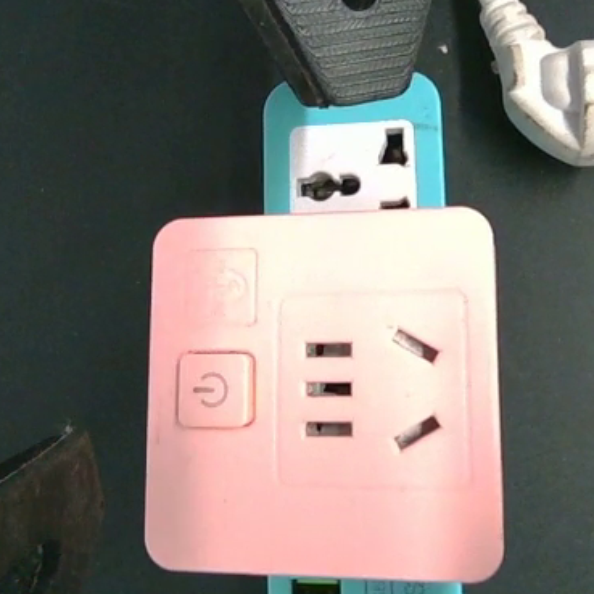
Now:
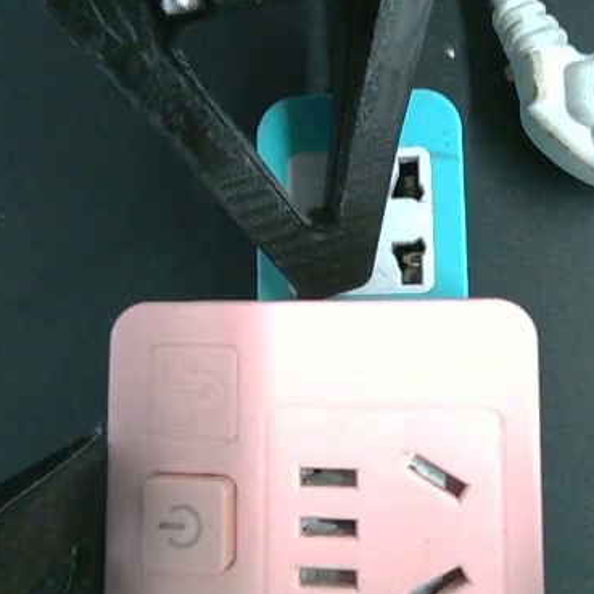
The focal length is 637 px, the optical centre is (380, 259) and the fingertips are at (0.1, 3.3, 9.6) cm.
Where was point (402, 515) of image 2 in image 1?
[387, 376]
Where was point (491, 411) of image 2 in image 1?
[457, 293]
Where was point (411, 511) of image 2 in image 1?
[394, 373]
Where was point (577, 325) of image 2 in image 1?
[553, 289]
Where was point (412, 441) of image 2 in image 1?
[395, 319]
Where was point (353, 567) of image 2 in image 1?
[348, 419]
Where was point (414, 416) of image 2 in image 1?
[396, 298]
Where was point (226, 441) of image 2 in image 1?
[247, 324]
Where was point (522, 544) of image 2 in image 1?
[482, 395]
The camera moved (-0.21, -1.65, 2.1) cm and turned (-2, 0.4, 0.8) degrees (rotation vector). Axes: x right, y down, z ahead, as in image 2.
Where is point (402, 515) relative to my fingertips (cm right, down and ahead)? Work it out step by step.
Same point in image 1: (387, 376)
Lens distortion: small
Corrected for the turn = (387, 376) rotated by (2, -0.4, -0.8) degrees = (384, 353)
Shift in y = 353 - 515 = -162 px
Pixels from centre = 353 - 259 = 94 px
Depth = (focal length * move down - pixels from centre * move ahead) / shift = (637 * (-1.65) - 94 * 2.1) / (-162) = (-1051.05 - 197.4) / (-162) = -1248.45 / (-162) = 7.7 cm
Right of the camera = (x - centre x) * depth / focal length = (402 - 380) * 7.7 / 637 = 0.3 cm
Down from the camera = (y - centre y) * depth / focal length = (515 - 259) * 7.7 / 637 = 3.1 cm
Offset = (right, down, depth) - fingertips = (0.3, 3.1, 7.7) - (0.1, 3.3, 9.6) = (0.2, -0.2, -1.9) cm
Would the fingertips close on that exact spot? yes
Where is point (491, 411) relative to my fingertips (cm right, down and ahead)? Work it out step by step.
Same point in image 1: (457, 293)
Lens distortion: small
Corrected for the turn = (457, 293) rotated by (2, -0.4, -0.8) degrees = (453, 270)
Shift in y = 270 - 411 = -141 px
Pixels from centre = 270 - 259 = 11 px
Depth = (focal length * move down - pixels from centre * move ahead) / shift = (637 * (-1.65) - 11 * 2.1) / (-141) = (-1051.05 - 23.1) / (-141) = -1074.15 / (-141) = 7.6 cm
Right of the camera = (x - centre x) * depth / focal length = (491 - 380) * 7.6 / 637 = 1.3 cm
Down from the camera = (y - centre y) * depth / focal length = (411 - 259) * 7.6 / 637 = 1.8 cm
Offset = (right, down, depth) - fingertips = (1.3, 1.8, 7.6) - (0.1, 3.3, 9.6) = (1.2, -1.5, -2.0) cm
Would the fingertips close on that exact spot? no
